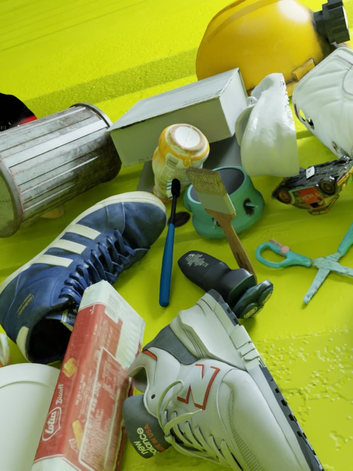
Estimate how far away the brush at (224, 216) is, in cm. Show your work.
Edges: (202, 168), (256, 280)
Actual span parallel to the image plane ≈ 12.1 cm
Span in the image = √((256 − 202)² + (280 − 168)²) = 124 px
Focal length ≈ 600 px
Depth = focal length × actual span / span in the image = 600 × 12.1 / 124 = 58.5 cm
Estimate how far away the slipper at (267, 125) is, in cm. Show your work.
Edges: (270, 73), (285, 177)
Actual span parallel to the image plane ≈ 12.9 cm
Span in the image = √((285 − 270)² + (177 − 73)²) = 105 px
Depth = focal length × actual span / span in the image = 600 × 12.9 / 105 = 73.7 cm
